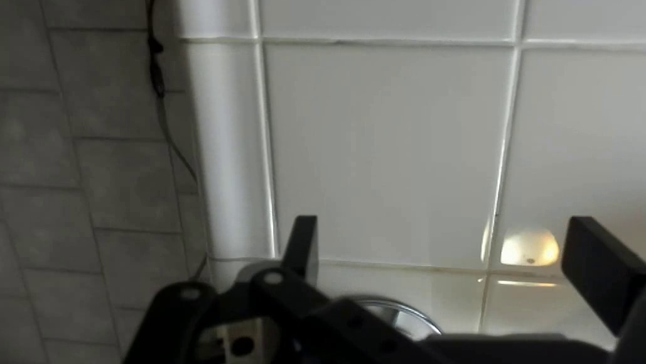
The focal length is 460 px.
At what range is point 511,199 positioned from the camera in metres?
0.29

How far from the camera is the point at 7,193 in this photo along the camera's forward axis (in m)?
1.56

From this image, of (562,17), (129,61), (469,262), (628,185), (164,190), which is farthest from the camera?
(164,190)

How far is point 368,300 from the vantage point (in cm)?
33.7

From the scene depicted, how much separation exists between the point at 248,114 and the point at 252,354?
207mm

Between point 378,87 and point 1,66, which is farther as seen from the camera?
point 1,66

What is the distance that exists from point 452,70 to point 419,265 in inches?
5.38

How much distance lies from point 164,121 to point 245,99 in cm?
114.4

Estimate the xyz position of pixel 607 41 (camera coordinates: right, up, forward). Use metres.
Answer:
(0.159, 0.079, 0.248)

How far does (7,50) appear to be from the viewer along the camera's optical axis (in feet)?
4.47

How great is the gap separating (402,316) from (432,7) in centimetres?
21.4

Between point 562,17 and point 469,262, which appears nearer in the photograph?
point 562,17

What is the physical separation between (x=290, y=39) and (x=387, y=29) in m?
0.06

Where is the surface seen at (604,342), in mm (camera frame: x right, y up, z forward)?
(204, -117, 321)

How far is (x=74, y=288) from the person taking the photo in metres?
1.67

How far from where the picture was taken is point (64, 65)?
1.35 metres

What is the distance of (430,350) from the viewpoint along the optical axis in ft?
0.27

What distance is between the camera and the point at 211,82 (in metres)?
0.29

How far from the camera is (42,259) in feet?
5.39

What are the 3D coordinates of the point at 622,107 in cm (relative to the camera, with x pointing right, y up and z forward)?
(17.6, 4.4, 26.0)

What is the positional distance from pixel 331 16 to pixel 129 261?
1.51 m

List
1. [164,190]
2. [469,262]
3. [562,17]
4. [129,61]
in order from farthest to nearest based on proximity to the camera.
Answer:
[164,190] → [129,61] → [469,262] → [562,17]

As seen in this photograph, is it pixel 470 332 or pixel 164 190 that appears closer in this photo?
pixel 470 332
